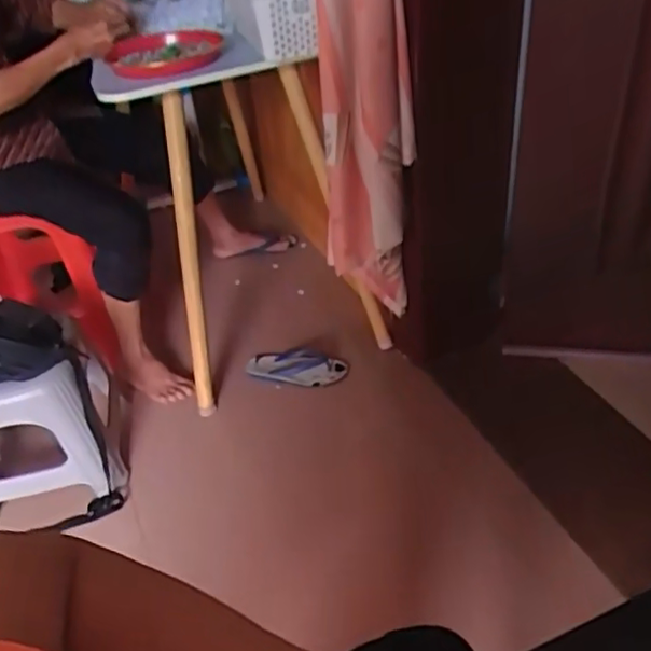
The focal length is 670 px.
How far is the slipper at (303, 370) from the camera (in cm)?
162.0
